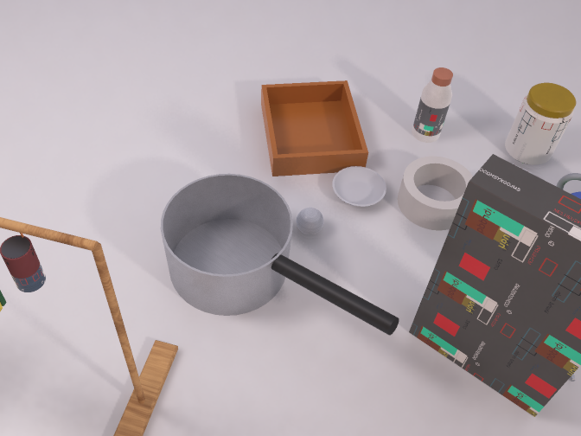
At what distance from the camera does the jar at x=540, y=123 appear (centimetres)? A rough figure will do. Just the number.

98

Which is at less depth: the tray at x=312, y=128 or the surface at x=175, y=348?

surface at x=175, y=348

Q: distance between the jar at x=540, y=123 and the tray at x=312, y=128 (centimetres)? A rough figure will do. Just the number.

35

Range to the surface at x=266, y=139 (centimetres)? A rough figure will do. Just the number.

106

Let me know the depth of the surface at x=165, y=36. Use centimetres. A rough figure will do. Just the number.

122

Give me the range from the camera to the surface at x=151, y=13. Use centimetres. A rough figure will do. Just the number.

127

Which is nearer in depth, the surface at x=534, y=317 or the surface at x=344, y=155?

surface at x=534, y=317

What's the z-distance of the surface at x=483, y=178 from the camera (centimetres)? A rough figure will do. Just the number.

62

